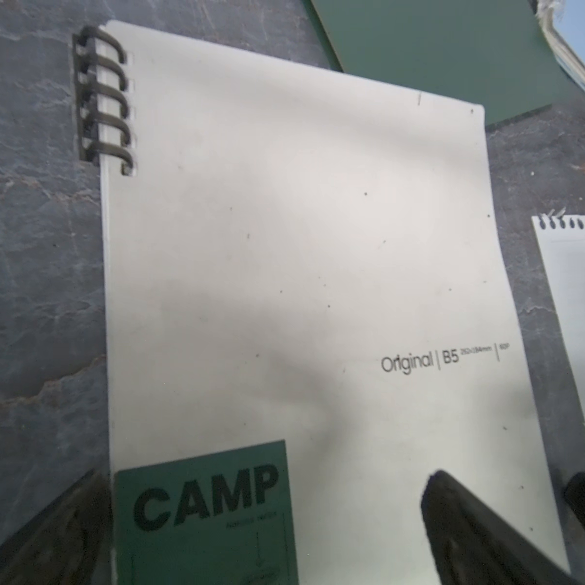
Q: relative position of the green cover seen at column 204, row 527 wrt fingertips in gripper coords
1) right 0.020 m, down 0.020 m and back 0.001 m
2) left 0.020 m, down 0.020 m and back 0.001 m
A: 2
Q: If the jaws kept going straight ahead, would they pass within 0.05 m of the cream notebook seen at column 312, row 320?
1) Yes
2) No
A: 1
Q: How far forward is the cream notebook seen at column 312, row 320, measured from the fingertips along where the gripper points?
1) 0.051 m
2) 0.103 m
A: 1
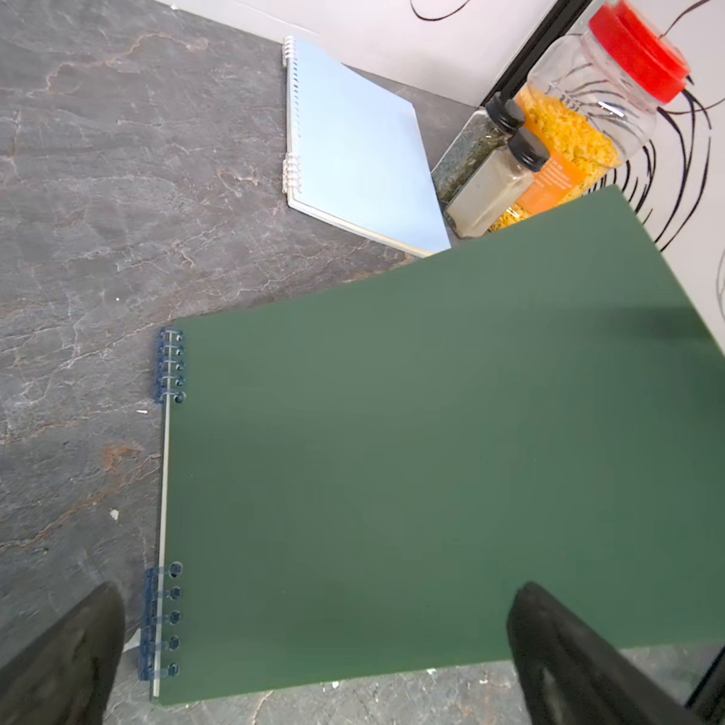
Q: relative position of the light blue notebook wrt fingertips in gripper coords
1) left 0.039 m, up 0.057 m and forward 0.389 m
2) right 0.039 m, down 0.057 m and forward 0.389 m
3) left 0.039 m, down 0.057 m and forward 0.389 m
4) right 0.039 m, up 0.057 m and forward 0.389 m
A: 4
Q: How far forward is the green cover seen at column 463, row 426, measured from the fingertips along where the gripper points?
1) 0.052 m
2) 0.094 m
A: 2
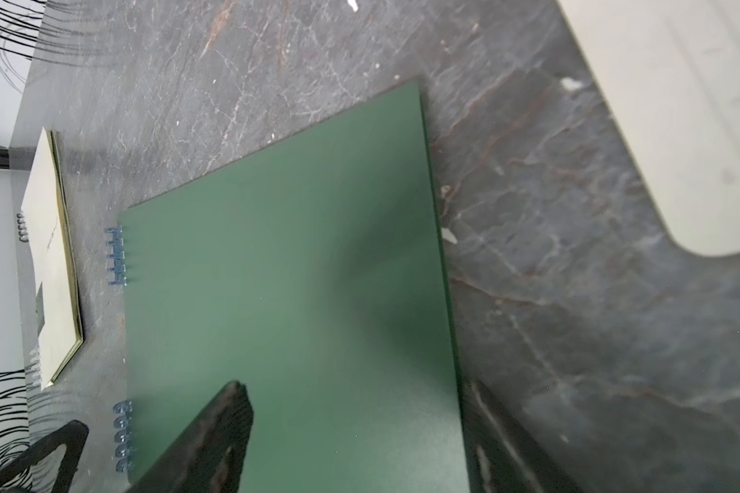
Q: relative position of the cream top page seen at column 694, row 7 wrt fingertips in gripper coords
1) right 0.070 m, down 0.093 m and forward 0.016 m
2) left 0.070 m, down 0.093 m and forward 0.016 m
3) right 0.070 m, up 0.093 m and forward 0.016 m
4) left 0.070 m, up 0.093 m and forward 0.016 m
A: 3
Q: How far forward is the dark green notebook, measured from the fingertips along where the gripper points?
1) 0.029 m
2) 0.017 m
3) 0.050 m
A: 3
